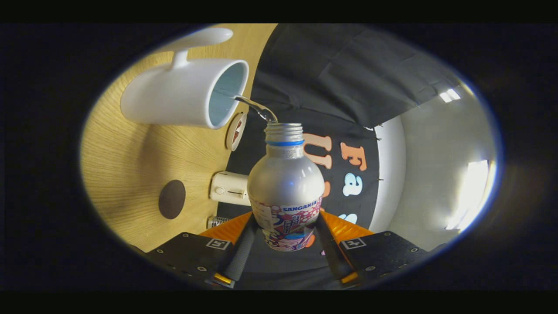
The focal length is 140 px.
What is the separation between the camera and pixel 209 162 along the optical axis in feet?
1.26

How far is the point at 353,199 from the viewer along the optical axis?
93.4cm

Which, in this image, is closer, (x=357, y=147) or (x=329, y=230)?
(x=329, y=230)

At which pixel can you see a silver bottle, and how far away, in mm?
(285, 187), 95 mm

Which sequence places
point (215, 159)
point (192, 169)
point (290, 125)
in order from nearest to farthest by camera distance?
point (290, 125) → point (192, 169) → point (215, 159)

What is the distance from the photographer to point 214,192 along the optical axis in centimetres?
45.3

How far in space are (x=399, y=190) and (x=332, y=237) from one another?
7.075 feet

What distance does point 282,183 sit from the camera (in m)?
0.10

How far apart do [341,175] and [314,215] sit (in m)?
0.90

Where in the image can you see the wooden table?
[126,161]

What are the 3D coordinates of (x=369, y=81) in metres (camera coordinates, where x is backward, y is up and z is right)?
(-0.635, 0.589, 0.544)

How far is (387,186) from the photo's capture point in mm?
1415

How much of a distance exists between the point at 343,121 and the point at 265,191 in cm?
112.7

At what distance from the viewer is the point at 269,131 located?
99 millimetres

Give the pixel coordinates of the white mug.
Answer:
(182,93)

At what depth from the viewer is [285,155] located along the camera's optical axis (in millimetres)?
101

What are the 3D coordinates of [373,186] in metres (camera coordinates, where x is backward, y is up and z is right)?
(-1.010, -0.226, 0.750)

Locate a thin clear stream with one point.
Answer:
[256, 107]

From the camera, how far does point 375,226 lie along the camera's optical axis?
1.38 meters

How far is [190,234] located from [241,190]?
424mm

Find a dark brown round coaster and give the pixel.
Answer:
(171, 199)

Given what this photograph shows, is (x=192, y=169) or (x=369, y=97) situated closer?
(x=192, y=169)
